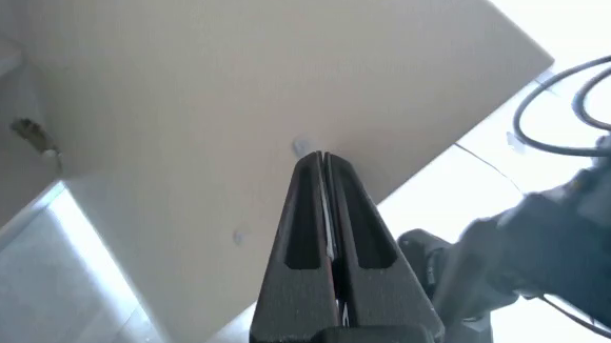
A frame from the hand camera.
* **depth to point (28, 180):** 20 in.
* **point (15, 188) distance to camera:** 20 in.
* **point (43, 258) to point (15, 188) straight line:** 6 in.
